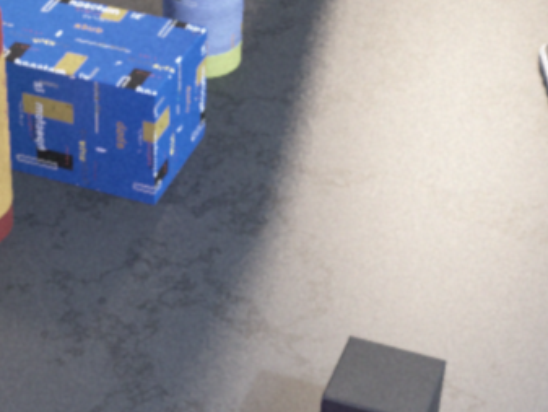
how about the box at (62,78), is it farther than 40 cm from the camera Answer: Yes.
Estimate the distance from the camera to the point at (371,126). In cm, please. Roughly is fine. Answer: 93
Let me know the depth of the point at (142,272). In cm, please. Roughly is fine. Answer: 81
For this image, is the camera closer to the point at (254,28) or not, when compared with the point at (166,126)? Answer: No.
